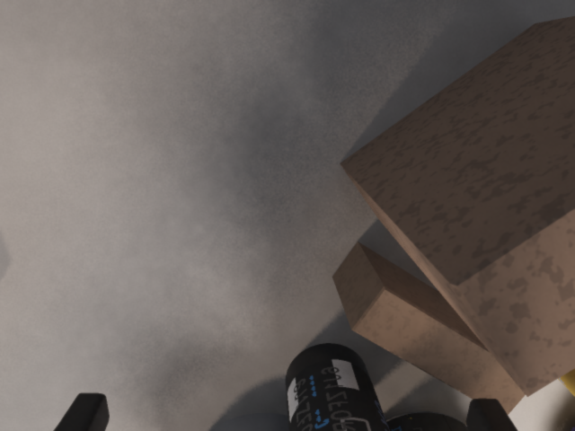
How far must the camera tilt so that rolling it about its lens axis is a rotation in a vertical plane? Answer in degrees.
74

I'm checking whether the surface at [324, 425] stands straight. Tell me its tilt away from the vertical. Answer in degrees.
0

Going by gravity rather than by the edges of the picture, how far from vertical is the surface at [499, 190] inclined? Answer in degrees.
0

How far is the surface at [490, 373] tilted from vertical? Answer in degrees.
90

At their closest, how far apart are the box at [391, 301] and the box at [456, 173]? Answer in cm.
1.4

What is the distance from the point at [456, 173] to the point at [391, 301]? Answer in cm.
6.7

